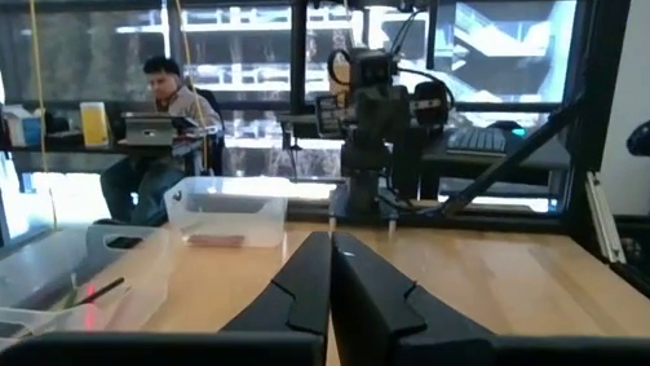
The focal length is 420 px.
What is the distance between the camera and the spot at pixel (212, 18)?
a: 3.17m b: 6.12m
a
Relative to the camera, is the spot at pixel (23, 128) farther off than the spot at pixel (286, 236)?
a: No b: Yes
b
How far away does the spot at pixel (49, 87) sit from the point where this was shot?
a: 4.39m b: 3.12m
b
